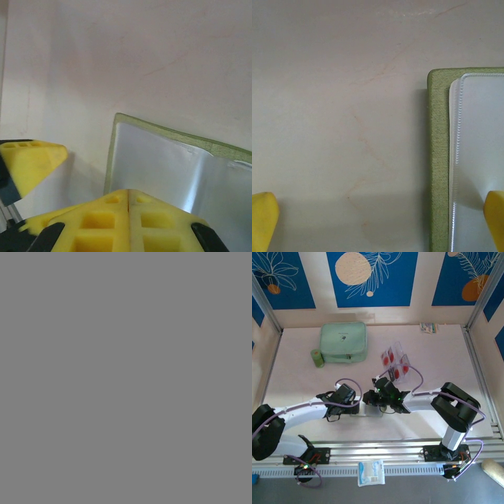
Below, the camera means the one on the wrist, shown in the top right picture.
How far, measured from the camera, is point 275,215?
0.09 m

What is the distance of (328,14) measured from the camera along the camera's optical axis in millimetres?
102

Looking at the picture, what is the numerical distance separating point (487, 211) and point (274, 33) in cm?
13.1

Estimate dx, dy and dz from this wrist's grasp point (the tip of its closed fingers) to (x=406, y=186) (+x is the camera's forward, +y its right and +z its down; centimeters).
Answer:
(1.3, 1.3, -0.4)

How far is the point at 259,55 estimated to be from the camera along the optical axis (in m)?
0.10

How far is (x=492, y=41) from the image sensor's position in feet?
0.35

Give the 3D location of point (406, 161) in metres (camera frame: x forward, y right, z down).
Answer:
(0.106, 0.015, 0.018)

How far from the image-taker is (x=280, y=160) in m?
0.10

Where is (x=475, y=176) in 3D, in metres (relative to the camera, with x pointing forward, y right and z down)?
(0.101, 0.047, 0.025)

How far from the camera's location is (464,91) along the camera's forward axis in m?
0.10

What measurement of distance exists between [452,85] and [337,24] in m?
0.06

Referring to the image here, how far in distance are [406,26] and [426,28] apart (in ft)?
0.03

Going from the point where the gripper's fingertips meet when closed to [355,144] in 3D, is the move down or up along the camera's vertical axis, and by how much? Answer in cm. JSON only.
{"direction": "up", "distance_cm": 2.5}

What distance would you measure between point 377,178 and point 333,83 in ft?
0.17

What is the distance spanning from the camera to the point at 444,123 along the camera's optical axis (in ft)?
0.32

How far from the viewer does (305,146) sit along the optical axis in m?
0.10

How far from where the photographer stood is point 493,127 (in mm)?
99

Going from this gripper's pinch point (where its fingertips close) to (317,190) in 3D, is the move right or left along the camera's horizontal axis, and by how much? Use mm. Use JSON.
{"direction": "left", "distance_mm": 32}

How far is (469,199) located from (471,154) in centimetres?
2.2

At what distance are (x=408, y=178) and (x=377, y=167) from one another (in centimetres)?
1.7

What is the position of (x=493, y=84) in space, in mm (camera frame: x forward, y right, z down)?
(97, 55, -19)

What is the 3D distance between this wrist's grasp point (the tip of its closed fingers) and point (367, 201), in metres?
0.01
